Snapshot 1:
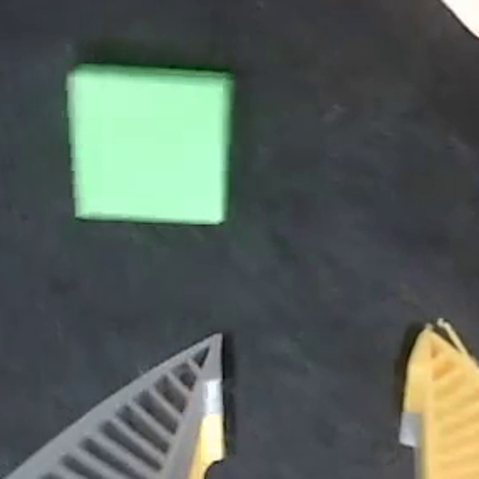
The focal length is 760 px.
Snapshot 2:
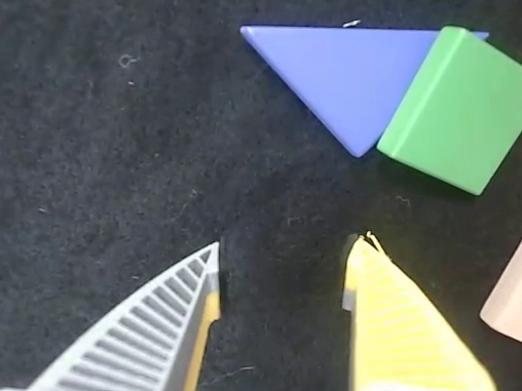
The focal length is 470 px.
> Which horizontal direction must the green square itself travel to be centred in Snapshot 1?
Right
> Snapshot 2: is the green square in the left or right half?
Right
